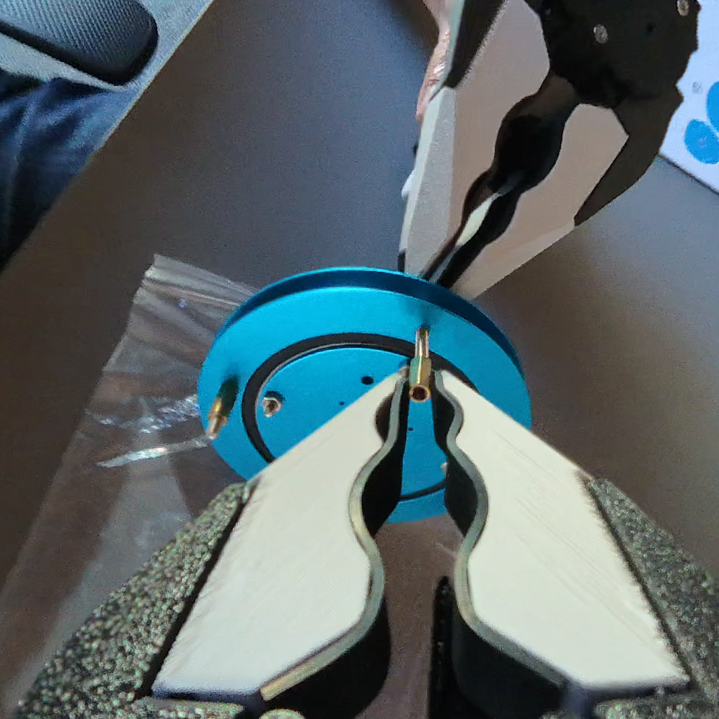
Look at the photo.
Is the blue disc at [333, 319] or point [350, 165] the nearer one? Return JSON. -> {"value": "blue disc at [333, 319]"}
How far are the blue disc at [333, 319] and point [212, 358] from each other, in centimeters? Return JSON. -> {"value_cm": 4.4}
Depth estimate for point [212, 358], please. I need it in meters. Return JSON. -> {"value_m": 0.185}
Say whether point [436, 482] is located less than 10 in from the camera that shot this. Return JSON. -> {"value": true}
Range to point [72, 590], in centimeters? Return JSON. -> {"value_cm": 21.5}
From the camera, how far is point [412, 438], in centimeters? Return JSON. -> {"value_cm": 18.3}
